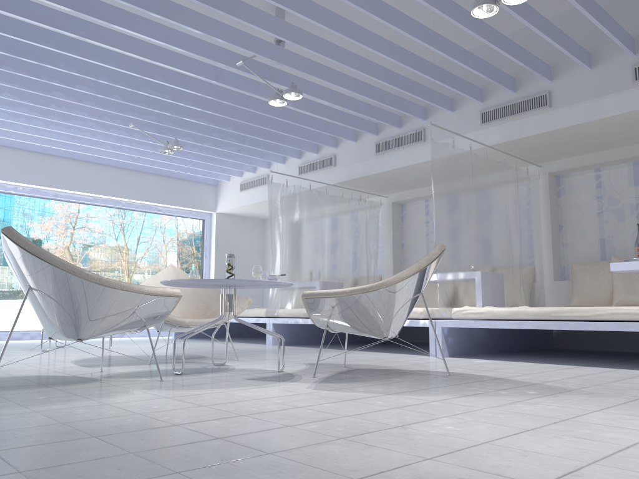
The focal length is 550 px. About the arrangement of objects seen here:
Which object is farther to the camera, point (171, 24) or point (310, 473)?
point (171, 24)

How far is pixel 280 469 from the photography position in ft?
4.01

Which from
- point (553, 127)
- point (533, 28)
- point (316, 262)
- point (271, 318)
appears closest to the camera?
point (533, 28)

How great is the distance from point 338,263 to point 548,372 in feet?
12.6

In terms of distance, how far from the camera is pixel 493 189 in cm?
538

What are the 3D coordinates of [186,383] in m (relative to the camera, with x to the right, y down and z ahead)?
(-0.65, 0.71, 2.72)

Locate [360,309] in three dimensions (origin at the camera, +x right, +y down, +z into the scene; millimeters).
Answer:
(222, 376, 2960)

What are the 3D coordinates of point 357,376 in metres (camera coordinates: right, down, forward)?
(0.21, 0.76, 3.08)

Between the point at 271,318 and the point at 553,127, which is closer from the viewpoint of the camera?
the point at 553,127

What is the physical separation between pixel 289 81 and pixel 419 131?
1.67 meters

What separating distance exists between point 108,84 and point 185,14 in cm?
176

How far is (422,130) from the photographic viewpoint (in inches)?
239

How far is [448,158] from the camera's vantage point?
488 cm

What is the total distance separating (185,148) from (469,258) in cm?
405

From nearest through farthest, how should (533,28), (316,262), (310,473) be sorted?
1. (310,473)
2. (533,28)
3. (316,262)

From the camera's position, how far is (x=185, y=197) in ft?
28.6

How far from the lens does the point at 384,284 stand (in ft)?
9.53

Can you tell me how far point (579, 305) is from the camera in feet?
18.0

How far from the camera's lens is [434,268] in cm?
319

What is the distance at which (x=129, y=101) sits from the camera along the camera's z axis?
5.60 meters

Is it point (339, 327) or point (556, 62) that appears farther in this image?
point (556, 62)

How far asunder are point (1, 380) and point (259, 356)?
206cm

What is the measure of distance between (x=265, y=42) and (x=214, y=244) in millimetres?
4920
